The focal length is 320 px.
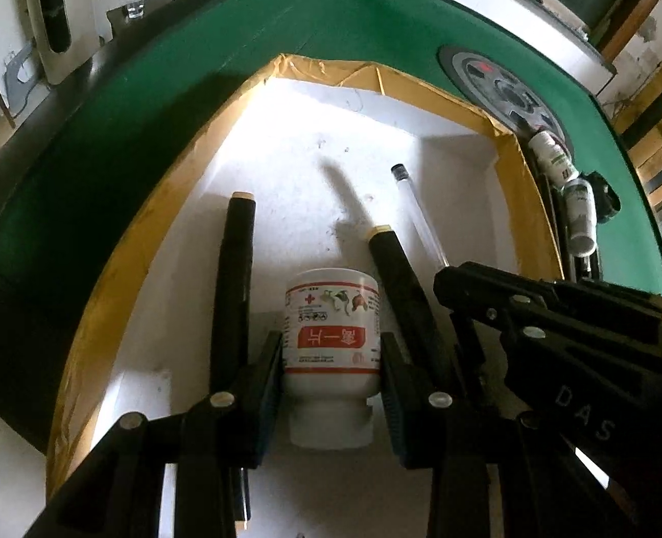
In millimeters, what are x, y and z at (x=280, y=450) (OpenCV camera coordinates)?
(-20, 73, 111)

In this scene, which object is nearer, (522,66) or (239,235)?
(239,235)

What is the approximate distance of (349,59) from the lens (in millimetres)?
249

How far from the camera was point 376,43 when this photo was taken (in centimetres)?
27.9

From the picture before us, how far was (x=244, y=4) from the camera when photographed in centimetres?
26.6

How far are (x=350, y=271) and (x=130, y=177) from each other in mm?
141

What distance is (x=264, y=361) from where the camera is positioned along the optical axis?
0.095 metres

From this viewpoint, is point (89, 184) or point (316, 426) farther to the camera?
point (89, 184)

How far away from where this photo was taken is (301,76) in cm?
19.6

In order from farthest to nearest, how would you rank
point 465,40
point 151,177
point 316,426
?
point 465,40 > point 151,177 > point 316,426

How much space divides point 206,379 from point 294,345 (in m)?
0.046

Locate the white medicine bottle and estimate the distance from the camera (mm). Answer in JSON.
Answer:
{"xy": [331, 346], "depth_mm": 96}

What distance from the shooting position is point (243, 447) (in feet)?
0.215

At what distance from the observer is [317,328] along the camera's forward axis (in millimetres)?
99

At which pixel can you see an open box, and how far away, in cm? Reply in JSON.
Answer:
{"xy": [527, 197], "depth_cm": 17.0}

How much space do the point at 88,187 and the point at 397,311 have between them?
0.186 metres

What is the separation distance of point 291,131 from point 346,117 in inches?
1.76

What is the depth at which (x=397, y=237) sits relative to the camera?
6.28 inches

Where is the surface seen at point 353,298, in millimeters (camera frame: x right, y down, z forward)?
(7, 10, 104)
